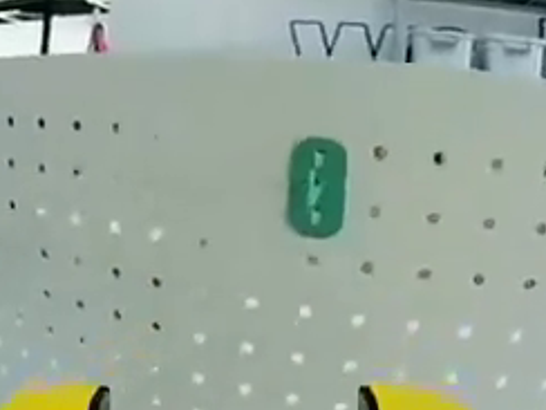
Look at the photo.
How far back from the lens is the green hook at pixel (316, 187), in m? 0.204 m
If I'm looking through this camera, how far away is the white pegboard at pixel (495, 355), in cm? 18.5 cm
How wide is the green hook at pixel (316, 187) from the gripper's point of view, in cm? 2.6 cm
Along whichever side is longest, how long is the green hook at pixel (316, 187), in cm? 4.4 cm
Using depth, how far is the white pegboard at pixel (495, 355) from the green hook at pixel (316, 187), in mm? 119 mm
